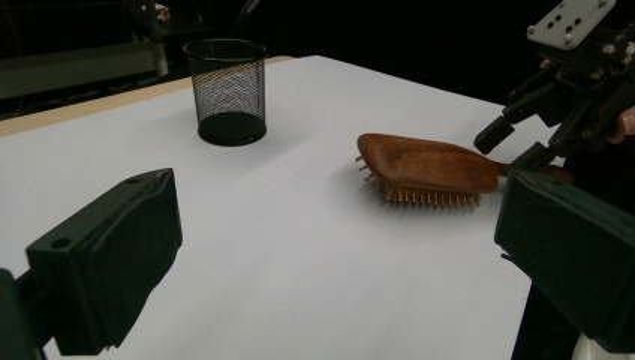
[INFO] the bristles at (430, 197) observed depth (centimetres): 29.8
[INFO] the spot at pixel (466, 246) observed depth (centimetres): 27.2
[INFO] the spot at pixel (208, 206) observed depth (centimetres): 28.8
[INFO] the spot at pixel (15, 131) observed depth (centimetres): 39.4
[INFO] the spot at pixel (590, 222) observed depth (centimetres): 6.5
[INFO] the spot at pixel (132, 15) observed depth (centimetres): 169.8
